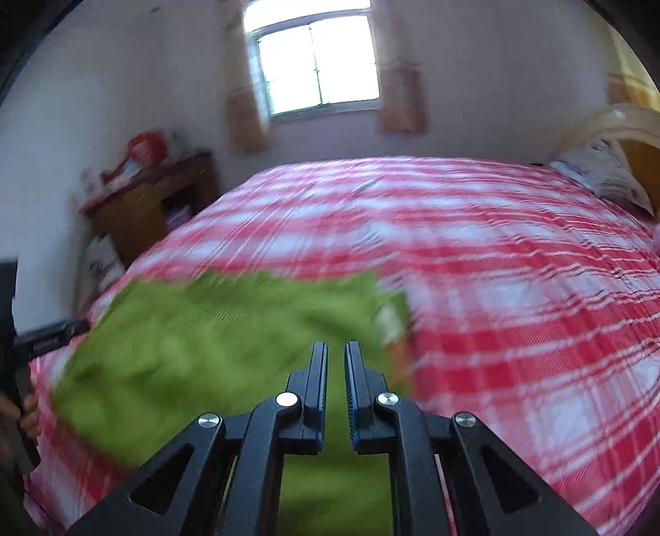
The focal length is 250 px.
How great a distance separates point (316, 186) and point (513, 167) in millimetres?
969

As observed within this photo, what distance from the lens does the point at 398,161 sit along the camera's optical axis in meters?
1.00

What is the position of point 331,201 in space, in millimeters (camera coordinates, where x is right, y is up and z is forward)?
(-1, 192, 575)

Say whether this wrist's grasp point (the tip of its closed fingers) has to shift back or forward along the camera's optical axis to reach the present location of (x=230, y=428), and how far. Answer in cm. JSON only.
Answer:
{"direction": "back", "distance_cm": 6.4}

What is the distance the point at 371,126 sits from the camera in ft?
5.54

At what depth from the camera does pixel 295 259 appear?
37.1 centimetres

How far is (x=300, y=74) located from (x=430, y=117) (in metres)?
1.10

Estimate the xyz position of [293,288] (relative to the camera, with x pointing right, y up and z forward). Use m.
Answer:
(-0.047, -0.006, 0.306)

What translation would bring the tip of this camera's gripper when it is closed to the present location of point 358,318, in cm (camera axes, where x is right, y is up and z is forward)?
(2.4, 0.4, 10.8)

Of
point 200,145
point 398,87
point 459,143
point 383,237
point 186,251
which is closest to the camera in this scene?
point 383,237

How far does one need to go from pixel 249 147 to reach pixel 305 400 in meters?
2.18

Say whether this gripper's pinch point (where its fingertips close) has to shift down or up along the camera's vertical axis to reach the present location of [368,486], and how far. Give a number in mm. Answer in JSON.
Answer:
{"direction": "down", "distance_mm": 89}

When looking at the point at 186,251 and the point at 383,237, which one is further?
the point at 186,251

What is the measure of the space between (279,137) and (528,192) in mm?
1882

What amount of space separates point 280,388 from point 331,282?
0.15m

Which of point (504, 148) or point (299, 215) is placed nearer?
point (299, 215)

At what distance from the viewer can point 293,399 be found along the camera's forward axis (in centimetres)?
7.5

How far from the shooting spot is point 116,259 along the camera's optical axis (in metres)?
1.30

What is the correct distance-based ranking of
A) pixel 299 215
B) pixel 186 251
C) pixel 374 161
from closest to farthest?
pixel 186 251, pixel 299 215, pixel 374 161

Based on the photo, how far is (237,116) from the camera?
1.64 metres

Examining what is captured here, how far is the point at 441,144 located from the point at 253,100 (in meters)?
1.52

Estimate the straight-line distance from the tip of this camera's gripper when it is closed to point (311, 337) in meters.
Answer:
0.10

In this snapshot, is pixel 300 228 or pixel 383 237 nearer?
pixel 383 237

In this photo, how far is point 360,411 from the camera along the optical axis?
74mm

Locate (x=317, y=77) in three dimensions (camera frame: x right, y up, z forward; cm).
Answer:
(-11.7, 166.3, 154.8)

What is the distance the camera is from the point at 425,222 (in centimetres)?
42.4

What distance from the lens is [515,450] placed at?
0.11 metres
